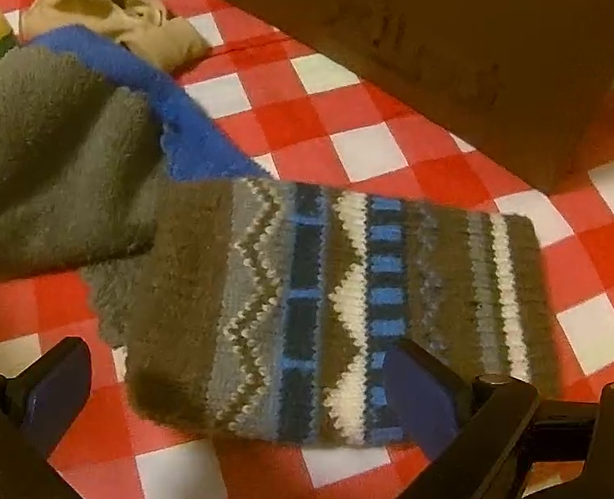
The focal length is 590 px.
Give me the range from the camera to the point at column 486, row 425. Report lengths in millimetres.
83

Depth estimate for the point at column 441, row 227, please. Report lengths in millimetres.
216

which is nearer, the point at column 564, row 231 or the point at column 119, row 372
point at column 119, row 372

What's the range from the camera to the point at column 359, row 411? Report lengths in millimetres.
180

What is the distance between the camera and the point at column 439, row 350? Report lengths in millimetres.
190

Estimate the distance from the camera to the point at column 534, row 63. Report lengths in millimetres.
203

